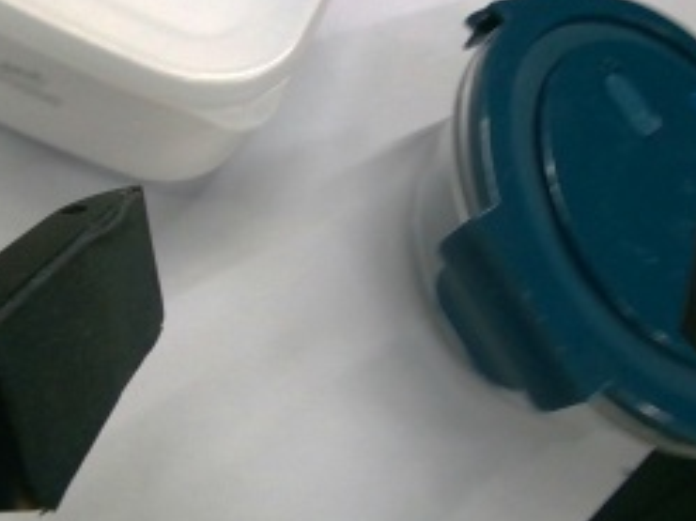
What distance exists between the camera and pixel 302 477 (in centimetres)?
17.5

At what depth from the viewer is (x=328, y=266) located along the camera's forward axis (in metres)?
0.201

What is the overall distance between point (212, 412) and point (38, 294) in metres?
0.108

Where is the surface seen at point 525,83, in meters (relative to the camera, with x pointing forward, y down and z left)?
(0.164, -0.049, -0.049)

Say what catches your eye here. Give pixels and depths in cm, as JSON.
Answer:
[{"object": "blue lid", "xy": [629, 192], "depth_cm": 16.4}]

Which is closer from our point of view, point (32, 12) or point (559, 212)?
point (32, 12)

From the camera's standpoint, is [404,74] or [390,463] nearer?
[390,463]

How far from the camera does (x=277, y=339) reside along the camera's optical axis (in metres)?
0.185

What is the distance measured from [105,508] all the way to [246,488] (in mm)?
35

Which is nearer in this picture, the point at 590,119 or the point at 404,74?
the point at 590,119

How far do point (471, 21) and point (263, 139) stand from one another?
78mm

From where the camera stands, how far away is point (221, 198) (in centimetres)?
19.3

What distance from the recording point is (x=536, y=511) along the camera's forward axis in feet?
0.661

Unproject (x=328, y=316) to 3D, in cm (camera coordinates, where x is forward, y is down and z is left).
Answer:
(19.5, 1.8, 0.6)

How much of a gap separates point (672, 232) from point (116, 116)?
0.149m

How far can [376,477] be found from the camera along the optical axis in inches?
7.22

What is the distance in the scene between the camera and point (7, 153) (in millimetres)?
172

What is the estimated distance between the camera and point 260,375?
180 millimetres
